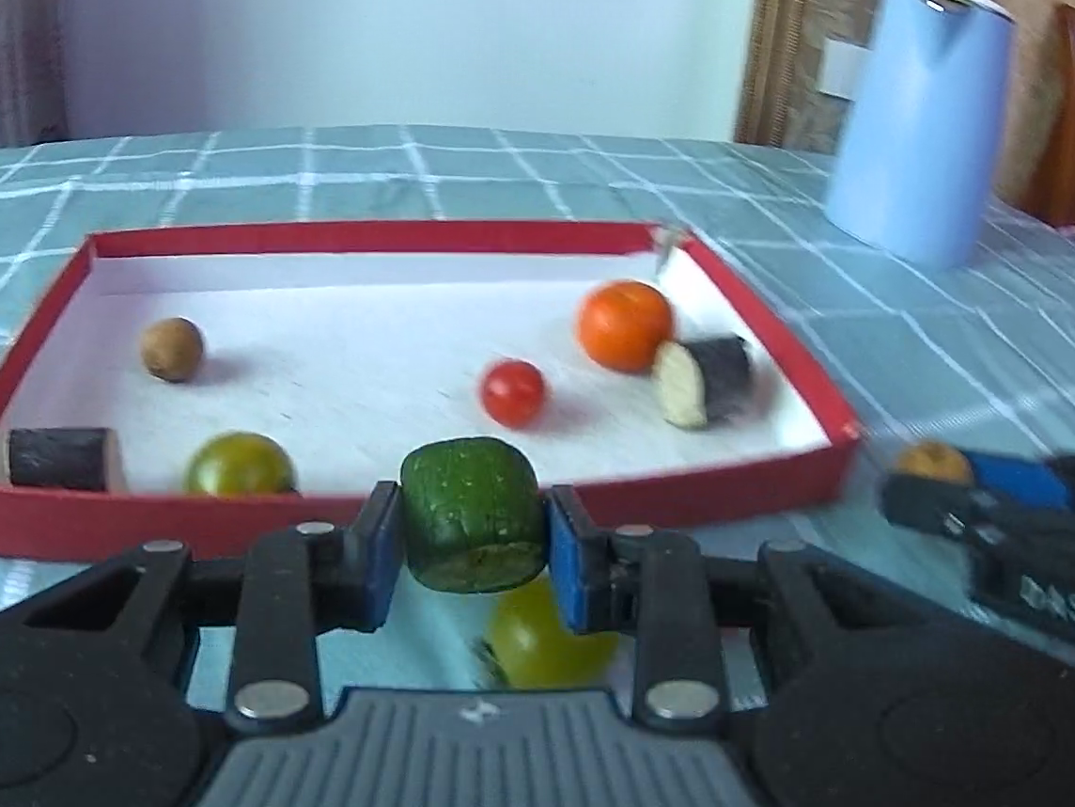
Which fits the blank to make this false, farther from or closer to: 'the green cucumber chunk is ___ the camera than the green tomato at pixel column 241, row 465'?
[A] closer to
[B] farther from
Answer: B
Would the green cucumber chunk need a longer hook than the brown longan to pull it in to the camera?
[A] no
[B] yes
Answer: A
If I'm facing the camera, should I look to my right or left of the green tomato at pixel column 241, row 465 to find the red cherry tomato at pixel column 513, row 392?
[A] right
[B] left
Answer: B
To drag a cursor across this photo from the green cucumber chunk to the brown longan, which way would you move the mouse, right or left?
[A] left
[B] right
Answer: A
Put a dot at the midpoint of the green tomato at pixel column 241, row 465 and the red cherry tomato at pixel column 513, row 392: is the green tomato at pixel column 241, row 465 to the dot's left or right?
[A] right
[B] left
Answer: B
Scanning the photo bottom row first and moving up, which gets encountered earlier, the green cucumber chunk or the red cherry tomato at pixel column 513, row 392?
[A] the green cucumber chunk
[B] the red cherry tomato
Answer: A
